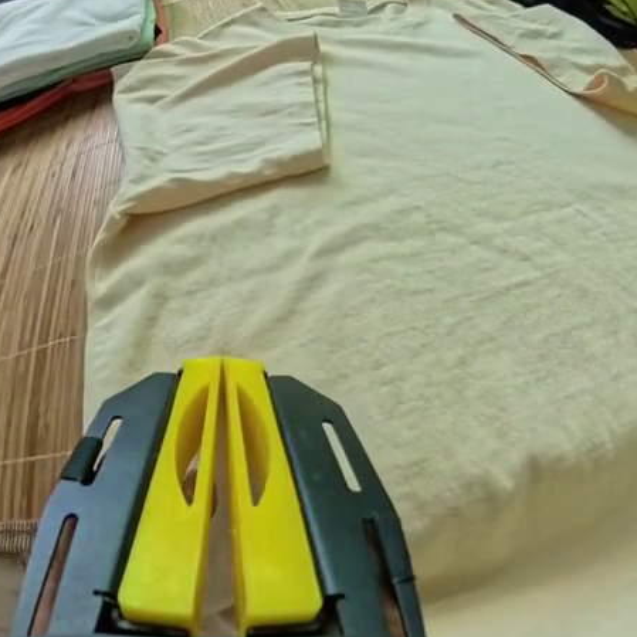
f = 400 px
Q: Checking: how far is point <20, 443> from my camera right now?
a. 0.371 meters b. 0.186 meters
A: b
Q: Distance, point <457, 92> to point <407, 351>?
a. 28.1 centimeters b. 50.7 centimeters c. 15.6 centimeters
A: a
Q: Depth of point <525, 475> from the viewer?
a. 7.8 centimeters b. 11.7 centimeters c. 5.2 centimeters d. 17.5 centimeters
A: d
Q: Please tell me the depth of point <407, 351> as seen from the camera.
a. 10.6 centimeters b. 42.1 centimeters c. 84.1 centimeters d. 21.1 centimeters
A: d
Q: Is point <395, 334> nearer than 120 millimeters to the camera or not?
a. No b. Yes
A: a
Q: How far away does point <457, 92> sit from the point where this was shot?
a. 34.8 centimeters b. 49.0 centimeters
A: a
